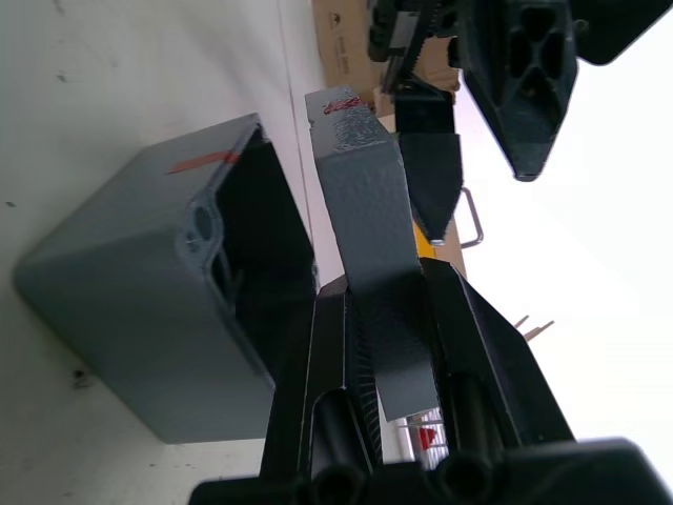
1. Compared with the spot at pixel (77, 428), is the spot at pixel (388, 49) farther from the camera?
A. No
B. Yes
B
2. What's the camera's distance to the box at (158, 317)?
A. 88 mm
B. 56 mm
A
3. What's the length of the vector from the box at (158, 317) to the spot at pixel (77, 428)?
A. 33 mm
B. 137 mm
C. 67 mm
A
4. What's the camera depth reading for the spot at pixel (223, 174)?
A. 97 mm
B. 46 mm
A
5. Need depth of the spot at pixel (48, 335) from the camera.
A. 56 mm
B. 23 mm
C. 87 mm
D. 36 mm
C
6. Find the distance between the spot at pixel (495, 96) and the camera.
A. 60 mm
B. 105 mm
B
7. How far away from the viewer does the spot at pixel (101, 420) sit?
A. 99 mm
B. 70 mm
A
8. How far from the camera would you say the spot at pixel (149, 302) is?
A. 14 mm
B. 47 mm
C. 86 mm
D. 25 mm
C
